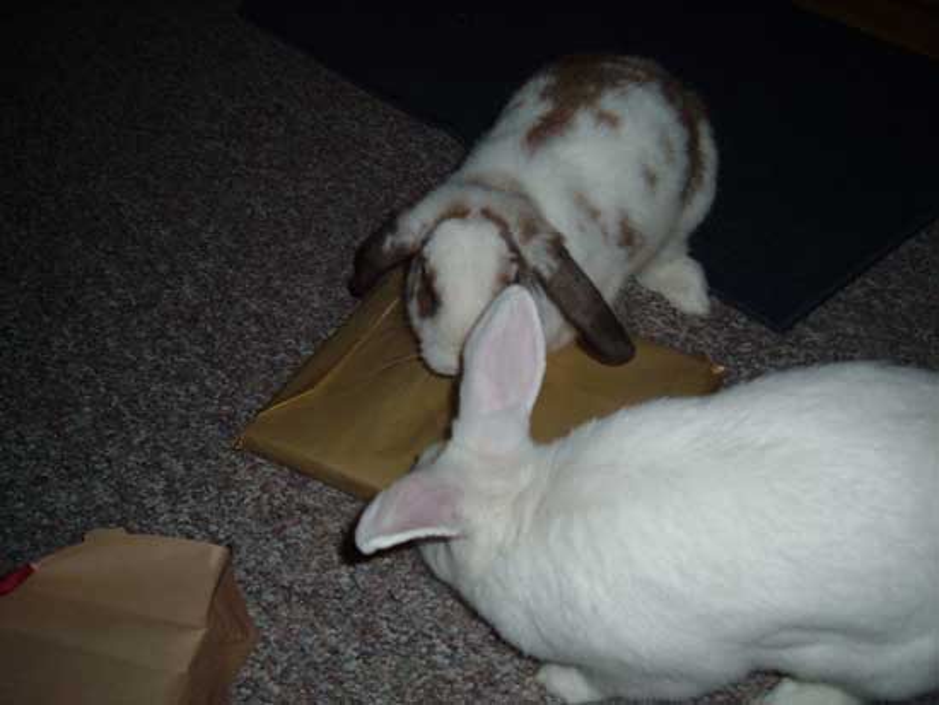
When the spot at (513, 497) and the white rabbit located at (562, 210) are compared by camera distance, the farther is the white rabbit located at (562, 210).
In camera coordinates, the brown paper package located at (415, 403) has a depth of 0.983 m.
The distance between the lens and the spot at (444, 132) is 1.241 m.
A straight line from the brown paper package located at (415, 403) to the white rabbit located at (562, 210) would be 0.181 m long.
The camera is separated from the spot at (869, 417) by 0.738 m.
